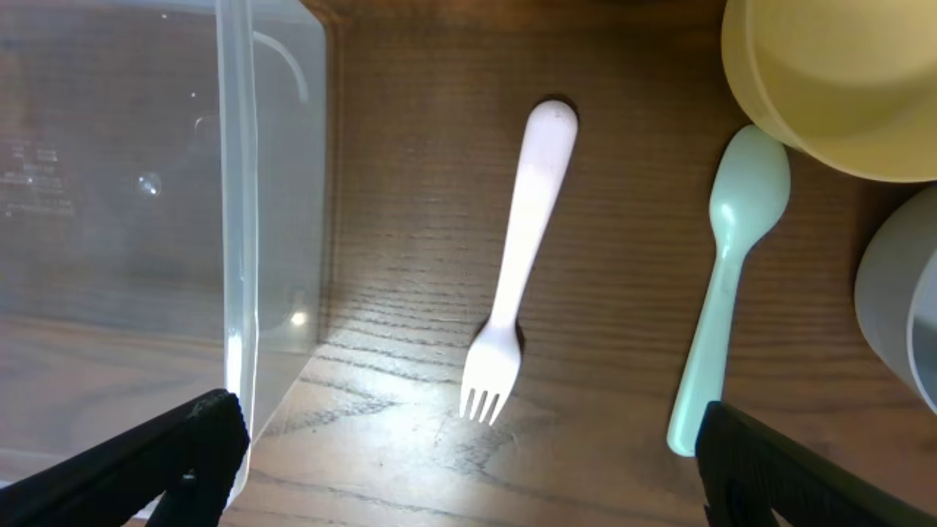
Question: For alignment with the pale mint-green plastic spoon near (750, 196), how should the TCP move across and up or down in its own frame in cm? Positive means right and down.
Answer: (+12.2, -1.2)

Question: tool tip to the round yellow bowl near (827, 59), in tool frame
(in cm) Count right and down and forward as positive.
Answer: (+15.1, -6.6, +14.3)

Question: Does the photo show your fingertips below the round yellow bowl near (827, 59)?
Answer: yes

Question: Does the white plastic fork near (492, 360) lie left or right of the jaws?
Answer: right

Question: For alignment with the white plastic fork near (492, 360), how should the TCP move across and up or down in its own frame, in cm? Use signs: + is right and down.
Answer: (+1.3, +6.6)

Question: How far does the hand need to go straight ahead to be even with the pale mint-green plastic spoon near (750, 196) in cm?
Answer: 12.5

